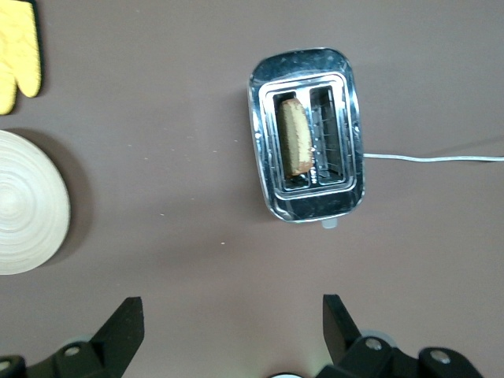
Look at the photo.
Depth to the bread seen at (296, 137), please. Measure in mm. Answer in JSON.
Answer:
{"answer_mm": 406}
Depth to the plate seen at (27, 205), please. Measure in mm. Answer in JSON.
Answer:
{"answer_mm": 614}
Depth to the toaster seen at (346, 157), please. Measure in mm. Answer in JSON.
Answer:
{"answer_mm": 448}
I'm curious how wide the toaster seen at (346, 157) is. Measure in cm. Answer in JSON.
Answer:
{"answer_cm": 15}
